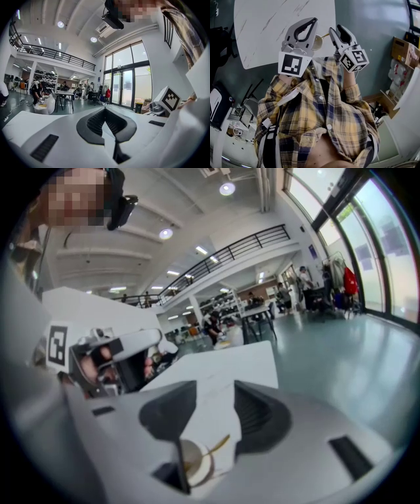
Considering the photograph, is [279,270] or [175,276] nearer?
[279,270]

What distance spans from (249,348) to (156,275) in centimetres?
731.9

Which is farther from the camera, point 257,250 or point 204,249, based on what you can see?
point 204,249

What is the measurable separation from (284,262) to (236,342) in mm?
5088

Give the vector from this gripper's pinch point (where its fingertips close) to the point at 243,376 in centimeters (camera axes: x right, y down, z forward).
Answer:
(12.4, 11.1, 24.5)

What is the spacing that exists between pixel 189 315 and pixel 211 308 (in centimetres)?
397.9

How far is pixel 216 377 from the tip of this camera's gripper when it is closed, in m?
0.336

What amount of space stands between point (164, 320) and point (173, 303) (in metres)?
2.281

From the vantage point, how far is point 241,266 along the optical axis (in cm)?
333.0

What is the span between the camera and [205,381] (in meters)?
0.408

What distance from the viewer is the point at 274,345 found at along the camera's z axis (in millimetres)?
1842

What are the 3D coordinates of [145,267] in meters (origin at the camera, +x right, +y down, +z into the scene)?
(-4.631, -4.519, 5.270)

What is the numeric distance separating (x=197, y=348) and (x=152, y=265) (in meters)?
6.131

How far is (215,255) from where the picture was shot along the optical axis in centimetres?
417.8

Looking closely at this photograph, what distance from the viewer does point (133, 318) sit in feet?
9.575

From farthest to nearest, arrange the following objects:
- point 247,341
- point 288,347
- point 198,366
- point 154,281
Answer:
point 154,281 → point 247,341 → point 288,347 → point 198,366

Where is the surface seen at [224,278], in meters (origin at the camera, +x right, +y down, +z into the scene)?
(0.468, -2.362, 3.949)

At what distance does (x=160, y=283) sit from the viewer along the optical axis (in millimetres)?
7095

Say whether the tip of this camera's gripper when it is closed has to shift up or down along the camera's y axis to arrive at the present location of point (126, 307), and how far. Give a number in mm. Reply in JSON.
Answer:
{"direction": "up", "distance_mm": 978}

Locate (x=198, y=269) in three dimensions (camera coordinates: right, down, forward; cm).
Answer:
(-83.6, -360.1, 498.6)

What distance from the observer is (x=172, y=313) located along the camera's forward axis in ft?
24.244

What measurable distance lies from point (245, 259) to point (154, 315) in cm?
431.2

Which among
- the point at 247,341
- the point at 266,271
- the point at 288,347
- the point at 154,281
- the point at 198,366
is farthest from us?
the point at 154,281

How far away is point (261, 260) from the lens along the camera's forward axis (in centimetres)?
297.0

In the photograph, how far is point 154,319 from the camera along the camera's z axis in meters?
3.729

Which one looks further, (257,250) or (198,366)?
(257,250)

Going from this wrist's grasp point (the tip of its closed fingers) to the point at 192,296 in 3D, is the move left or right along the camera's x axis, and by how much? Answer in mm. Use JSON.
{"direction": "left", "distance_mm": 986}
